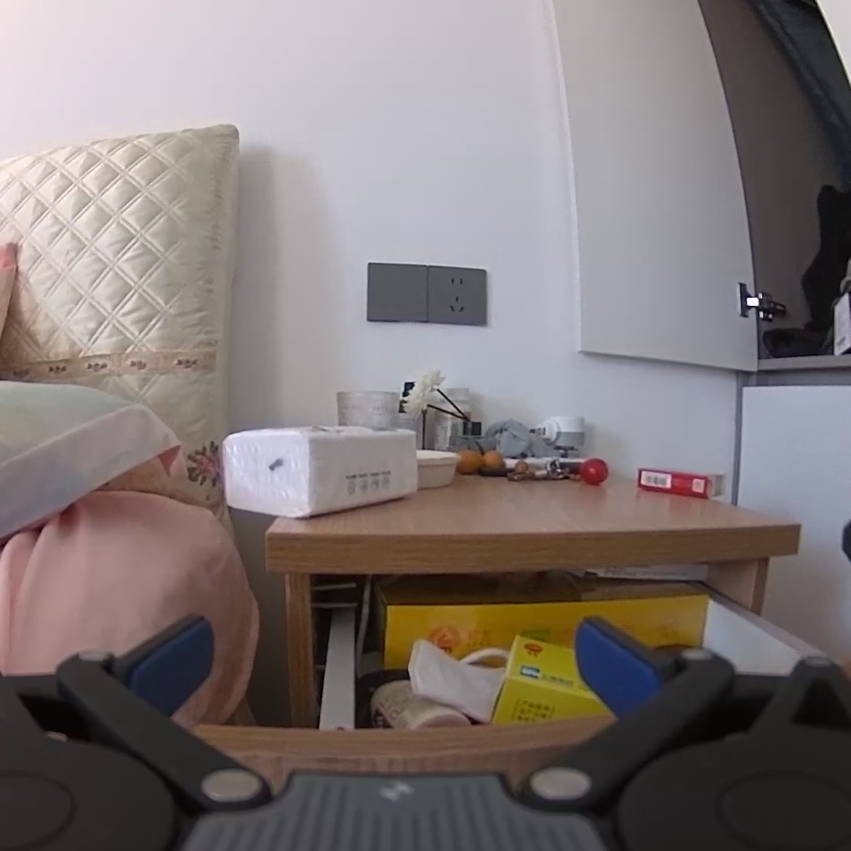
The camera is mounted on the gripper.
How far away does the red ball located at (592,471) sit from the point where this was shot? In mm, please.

Around 574 millimeters.

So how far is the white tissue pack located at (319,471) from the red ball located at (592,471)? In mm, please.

It comes to 333 millimeters.

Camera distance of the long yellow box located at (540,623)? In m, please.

It's roughly 0.376 meters from the lens.

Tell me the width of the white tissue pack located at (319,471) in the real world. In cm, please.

Looks like 5.7 centimeters.

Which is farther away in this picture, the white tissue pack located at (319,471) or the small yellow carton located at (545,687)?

I think the white tissue pack.

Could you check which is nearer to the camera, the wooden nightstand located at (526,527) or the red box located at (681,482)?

The wooden nightstand is the nearer one.

